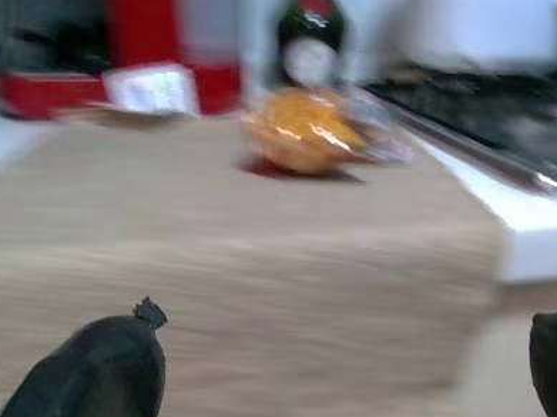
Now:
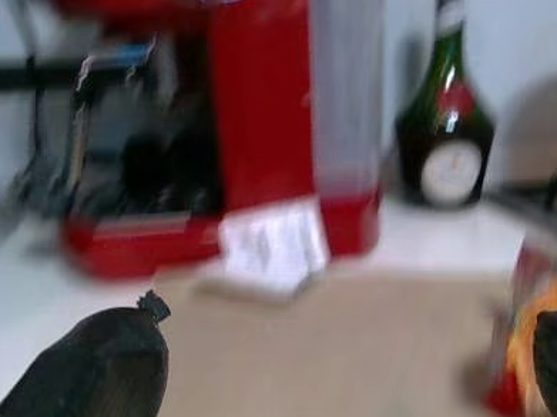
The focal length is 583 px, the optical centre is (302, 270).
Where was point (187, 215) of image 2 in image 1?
[87, 71]
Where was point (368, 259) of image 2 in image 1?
[233, 114]
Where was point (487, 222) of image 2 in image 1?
hidden
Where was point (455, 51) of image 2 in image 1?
out of view
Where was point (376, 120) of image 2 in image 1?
[239, 7]
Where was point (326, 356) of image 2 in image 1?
[167, 149]
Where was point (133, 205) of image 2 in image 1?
[50, 64]
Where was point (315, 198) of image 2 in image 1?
[186, 62]
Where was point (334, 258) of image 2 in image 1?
[202, 110]
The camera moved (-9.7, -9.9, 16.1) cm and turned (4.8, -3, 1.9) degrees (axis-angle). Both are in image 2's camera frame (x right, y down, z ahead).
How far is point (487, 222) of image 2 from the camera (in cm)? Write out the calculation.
In image 1: hidden, so can't triangulate
Estimated depth ≈ 52.1 cm
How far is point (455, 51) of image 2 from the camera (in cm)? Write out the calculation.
In image 1: out of view, so can't triangulate
Estimated depth ≈ 53.4 cm
